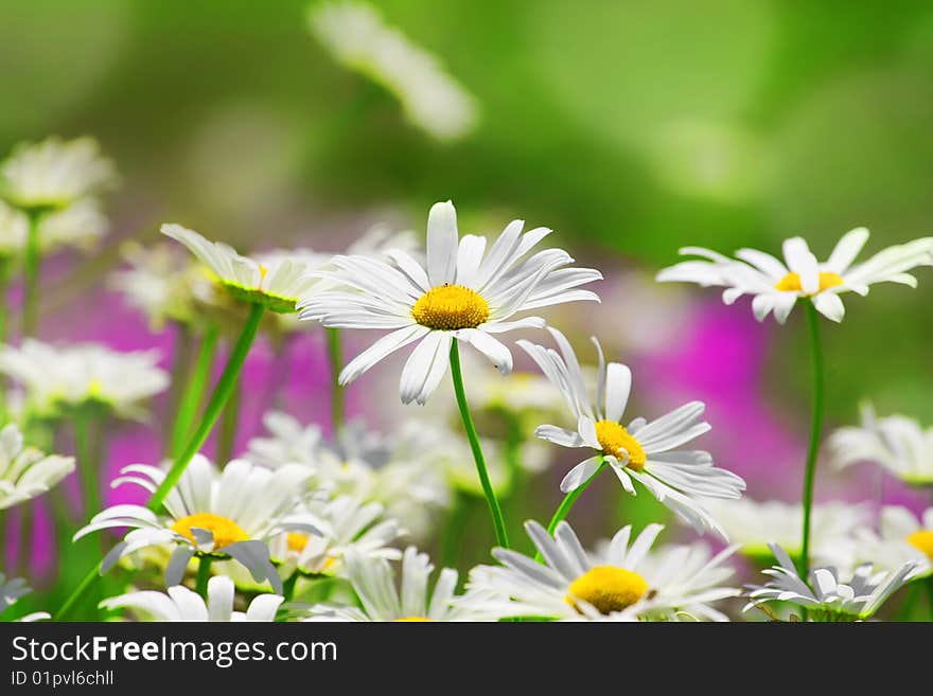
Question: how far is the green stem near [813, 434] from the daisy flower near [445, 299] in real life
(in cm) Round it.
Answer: 9 cm

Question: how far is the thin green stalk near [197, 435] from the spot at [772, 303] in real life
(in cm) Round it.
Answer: 12 cm

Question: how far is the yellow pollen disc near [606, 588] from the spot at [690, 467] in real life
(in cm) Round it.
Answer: 4 cm

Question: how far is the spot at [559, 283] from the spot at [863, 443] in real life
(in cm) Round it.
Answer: 14 cm

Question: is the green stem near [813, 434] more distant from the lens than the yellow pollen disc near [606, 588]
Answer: yes

